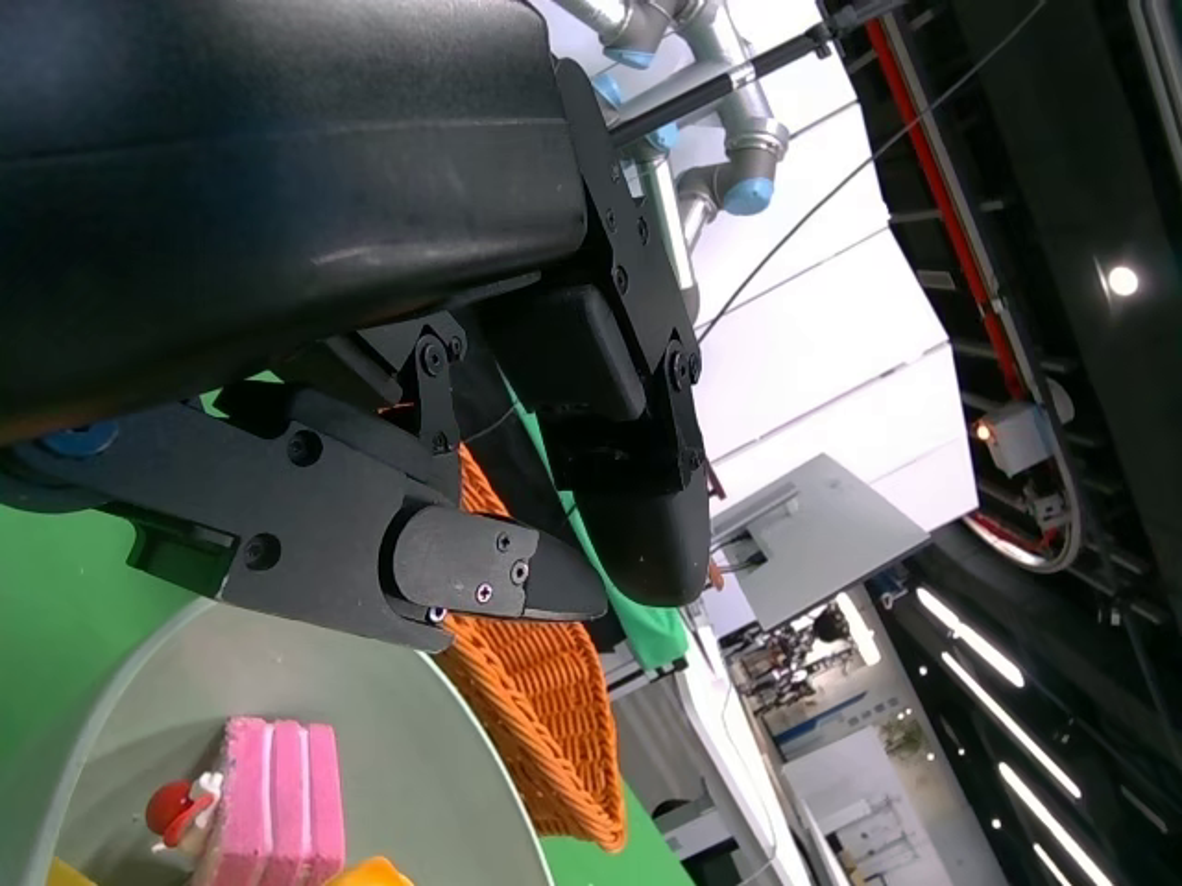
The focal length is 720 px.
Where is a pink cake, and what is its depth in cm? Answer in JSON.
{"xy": [277, 835], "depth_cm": 18.5}
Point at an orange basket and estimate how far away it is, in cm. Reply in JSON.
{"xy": [564, 776], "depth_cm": 34.6}
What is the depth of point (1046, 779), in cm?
540.4
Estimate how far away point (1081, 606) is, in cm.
517.9
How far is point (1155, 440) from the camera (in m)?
3.816
